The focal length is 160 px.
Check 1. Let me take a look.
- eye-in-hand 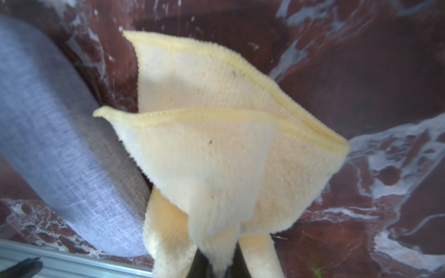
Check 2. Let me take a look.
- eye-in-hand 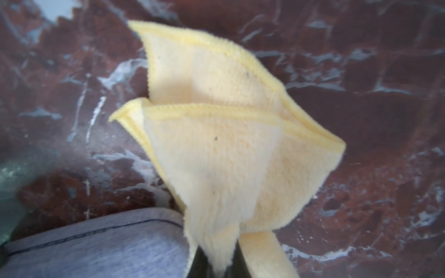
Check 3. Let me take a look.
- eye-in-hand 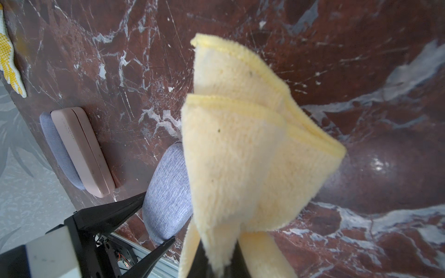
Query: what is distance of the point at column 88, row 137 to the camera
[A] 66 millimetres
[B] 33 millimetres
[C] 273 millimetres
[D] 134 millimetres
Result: [C]
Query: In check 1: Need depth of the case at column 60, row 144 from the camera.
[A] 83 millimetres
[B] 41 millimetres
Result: [A]
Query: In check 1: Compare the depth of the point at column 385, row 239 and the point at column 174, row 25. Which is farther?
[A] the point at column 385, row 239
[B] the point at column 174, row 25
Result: [A]
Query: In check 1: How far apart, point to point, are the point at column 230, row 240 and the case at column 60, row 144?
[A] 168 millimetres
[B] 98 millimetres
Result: [B]
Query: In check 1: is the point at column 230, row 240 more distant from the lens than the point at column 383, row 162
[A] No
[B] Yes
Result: [A]
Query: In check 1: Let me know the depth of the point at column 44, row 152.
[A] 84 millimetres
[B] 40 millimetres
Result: [A]
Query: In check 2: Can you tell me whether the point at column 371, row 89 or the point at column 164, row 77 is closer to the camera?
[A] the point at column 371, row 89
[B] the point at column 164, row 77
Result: [B]
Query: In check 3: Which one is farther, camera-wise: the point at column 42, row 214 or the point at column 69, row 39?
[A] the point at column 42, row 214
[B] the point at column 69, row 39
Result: [A]
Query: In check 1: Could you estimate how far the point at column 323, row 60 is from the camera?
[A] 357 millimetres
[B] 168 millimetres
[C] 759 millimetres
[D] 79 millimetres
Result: [D]
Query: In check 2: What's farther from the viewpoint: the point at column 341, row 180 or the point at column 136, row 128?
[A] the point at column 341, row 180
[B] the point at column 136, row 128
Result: [A]
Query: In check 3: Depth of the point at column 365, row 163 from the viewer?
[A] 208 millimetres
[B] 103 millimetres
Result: [B]
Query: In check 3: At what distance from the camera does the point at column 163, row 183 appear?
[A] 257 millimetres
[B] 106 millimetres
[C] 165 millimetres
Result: [C]
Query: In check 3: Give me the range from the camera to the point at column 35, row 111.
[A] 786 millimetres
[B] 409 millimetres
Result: [B]
